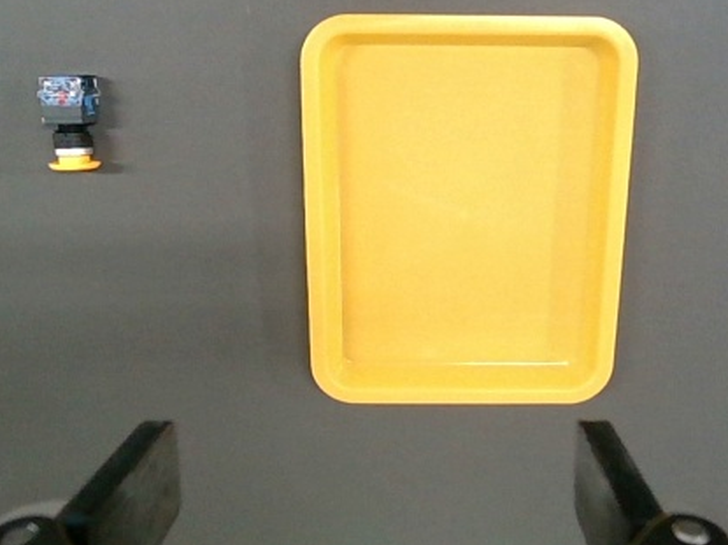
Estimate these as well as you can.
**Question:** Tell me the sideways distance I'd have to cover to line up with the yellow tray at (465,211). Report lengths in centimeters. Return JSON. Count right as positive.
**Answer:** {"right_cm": 6.4}

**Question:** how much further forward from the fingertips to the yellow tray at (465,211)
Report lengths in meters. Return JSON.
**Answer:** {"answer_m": 0.426}

